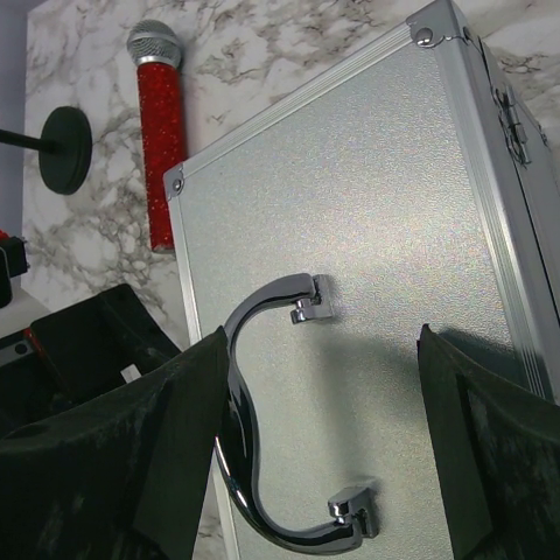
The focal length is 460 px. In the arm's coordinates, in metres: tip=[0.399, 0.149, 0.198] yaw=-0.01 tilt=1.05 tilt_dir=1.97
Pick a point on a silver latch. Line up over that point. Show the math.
Silver latch: at (505, 98)
Spot straight below the gripper: (360, 338)
Gap right in the image ≈ 0.045 m
Gap up in the image ≈ 0.092 m
Image right, in the arm's axes = (cos(yaw), sin(yaw)) = (cos(-0.01), sin(-0.01)) = (1.000, -0.010)
Image up, in the arm's axes = (-sin(yaw), cos(yaw)) = (0.010, 1.000)
Move = gap right × image right + gap up × image up = 0.045 × (1.000, -0.010) + 0.092 × (0.010, 1.000) = (0.046, 0.092) m
New position = tip + move = (0.399, 0.149) + (0.046, 0.092) = (0.445, 0.241) m
Length of the move = √(0.046² + 0.092²) = 0.103 m
Lined up to begin with (within 0.02 m)? 0.103 ≥ 0.02, so no
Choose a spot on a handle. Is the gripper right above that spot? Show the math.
Handle: at (300, 291)
Spot straight below the gripper: (360, 338)
Gap right in the image ≈ -0.018 m
Gap up in the image ≈ 0.018 m
Image right, in the arm's axes = (cos(yaw), sin(yaw)) = (cos(-0.01), sin(-0.01)) = (1.000, -0.010)
Image up, in the arm's axes = (-sin(yaw), cos(yaw)) = (0.010, 1.000)
Move = gap right × image right + gap up × image up = -0.018 × (1.000, -0.010) + 0.018 × (0.010, 1.000) = (-0.018, 0.018) m
New position = tip + move = (0.399, 0.149) + (-0.018, 0.018) = (0.381, 0.167) m
Length of the move = √((-0.018)² + 0.018²) = 0.025 m
Lined up (within 0.02 m)? 0.025 ≥ 0.02, so no
